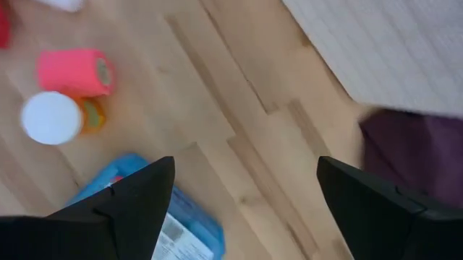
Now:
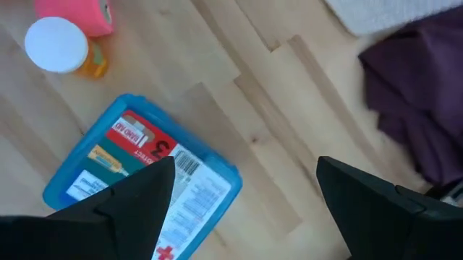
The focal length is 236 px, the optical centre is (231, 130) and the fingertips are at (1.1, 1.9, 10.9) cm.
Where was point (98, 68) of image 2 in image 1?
[94, 127]
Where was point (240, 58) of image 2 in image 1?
[236, 119]
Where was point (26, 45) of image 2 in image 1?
[25, 121]
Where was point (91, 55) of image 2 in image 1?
[86, 121]
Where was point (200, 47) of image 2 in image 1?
[196, 106]
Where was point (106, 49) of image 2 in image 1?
[104, 104]
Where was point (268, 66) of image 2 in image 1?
[263, 128]
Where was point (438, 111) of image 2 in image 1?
[436, 191]
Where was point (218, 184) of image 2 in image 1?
[202, 252]
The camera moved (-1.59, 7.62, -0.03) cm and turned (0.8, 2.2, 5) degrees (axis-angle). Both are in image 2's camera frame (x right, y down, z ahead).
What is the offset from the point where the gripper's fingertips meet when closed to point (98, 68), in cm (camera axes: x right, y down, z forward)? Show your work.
In image 1: (94, 127)
Lens distortion: small
With the camera's turn undone = (94, 127) rotated by (-0.8, -2.2, -5) degrees = (82, 143)
Disparity in y = 143 − 68 = 75 px
Pixels from centre = 143 − 130 = 13 px
Depth = (focal length × move down − pixels from centre × move ahead) ÷ disparity = (236 × 7.62 − 13 × (-0.03)) ÷ 75 = (1798.32 − (-0.39)) ÷ 75 = 1798.71 ÷ 75 = 24.0 cm
Right of the camera = (x − centre x) × depth ÷ focal length = (98 − 231) × 24.0 ÷ 236 = -13.5 cm
Down from the camera = (y − centre y) × depth ÷ focal length = (68 − 130) × 24.0 ÷ 236 = -6.3 cm
Offset = (right, down, depth) − fingertips = (-13.5, -6.3, 24.0) − (1.1, 1.9, 10.9) = (-14.6, -8.2, 13.1) cm
If I closed now, would that point be between the fingertips? no
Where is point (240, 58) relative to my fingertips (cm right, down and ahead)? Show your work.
In image 1: (236, 119)
Lens distortion: small
With the camera's turn undone = (236, 119) rotated by (-0.8, -2.2, -5) degrees = (226, 122)
Disparity in y = 122 − 58 = 64 px
Pixels from centre = 122 − 130 = -8 px
Depth = (focal length × move down − pixels from centre × move ahead) ÷ disparity = (236 × 7.62 − (-8) × (-0.03)) ÷ 64 = (1798.32 − 0.24) ÷ 64 = 1798.08 ÷ 64 = 28.1 cm
Right of the camera = (x − centre x) × depth ÷ focal length = (240 − 231) × 28.1 ÷ 236 = 1.1 cm
Down from the camera = (y − centre y) × depth ÷ focal length = (58 − 130) × 28.1 ÷ 236 = -8.6 cm
Offset = (right, down, depth) − fingertips = (1.1, -8.6, 28.1) − (1.1, 1.9, 10.9) = (0.0, -10.5, 17.2) cm
If I closed now, would that point be between the fingertips? no
